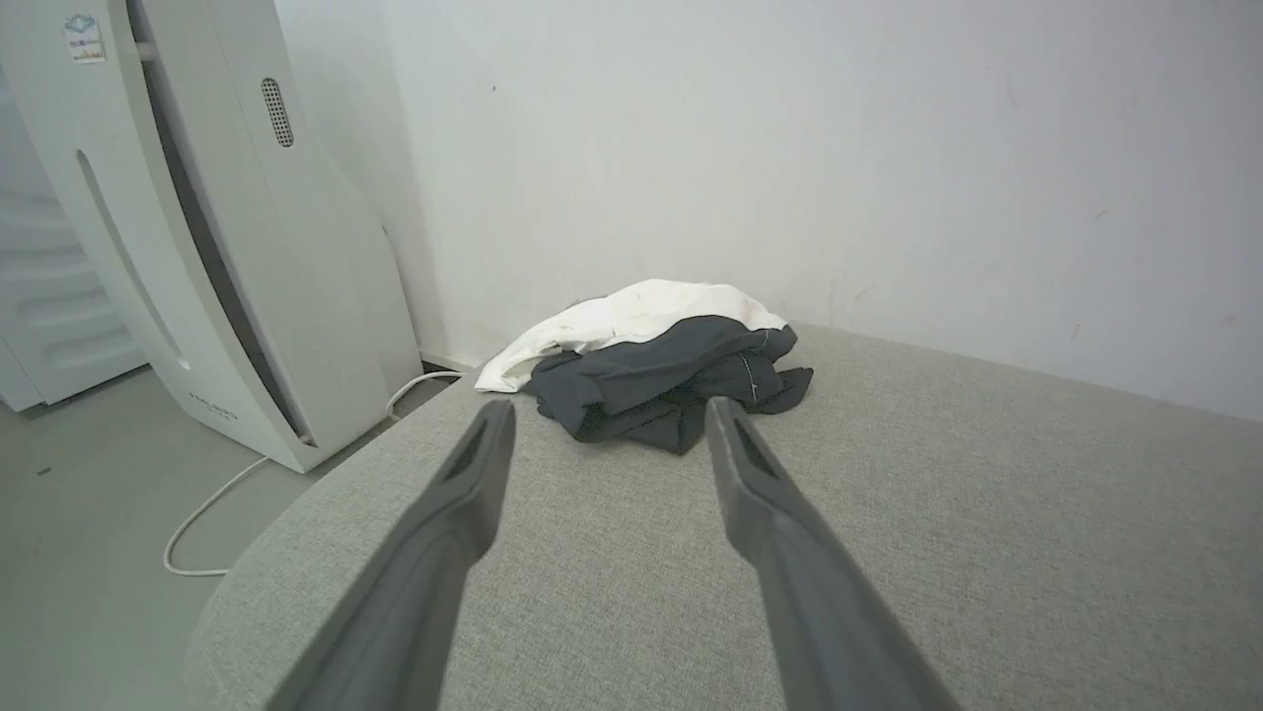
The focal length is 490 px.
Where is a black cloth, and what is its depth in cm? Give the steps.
Pixel: (629, 391)
Endpoints: (557, 421), (776, 361)
Size in the image = sqrt((776 - 557)**2 + (421 - 361)**2) = 227 px
True size ~ 15.3 cm
Distance = focal length * true size / size in the image = 490 * 15.3 / 227 = 33.0 cm
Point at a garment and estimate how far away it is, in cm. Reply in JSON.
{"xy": [629, 317], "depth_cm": 42.6}
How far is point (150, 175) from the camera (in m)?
0.547
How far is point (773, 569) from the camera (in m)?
0.073
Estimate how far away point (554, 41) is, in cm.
65.9
